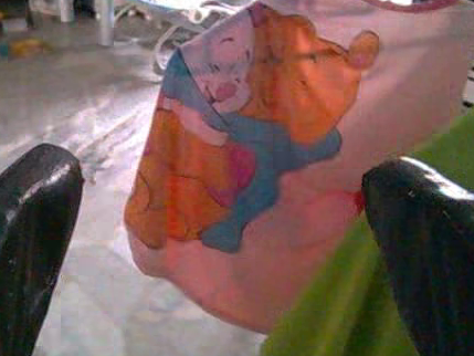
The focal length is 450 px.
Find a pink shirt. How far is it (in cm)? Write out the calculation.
Location: (295, 139)
Edge pixels: (150, 274), (386, 2)
Span in the image = sqrt((386 - 150)^2 + (274 - 2)^2) = 360 px
True span ≈ 43.7 cm
Depth = focal length * true span / span in the image = 450 * 43.7 / 360 = 54.6 cm
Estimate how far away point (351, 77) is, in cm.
49.8
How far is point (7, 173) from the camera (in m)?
0.09
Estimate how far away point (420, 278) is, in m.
0.08
